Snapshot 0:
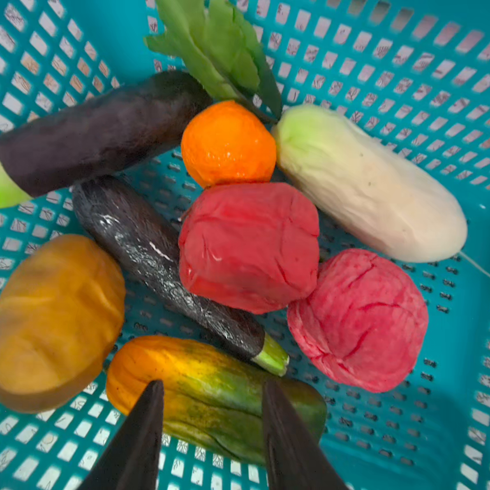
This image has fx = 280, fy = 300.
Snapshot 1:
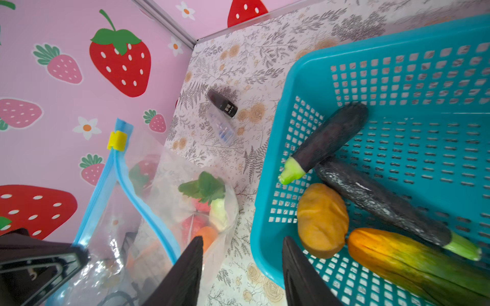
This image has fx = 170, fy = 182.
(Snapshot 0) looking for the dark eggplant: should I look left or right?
left
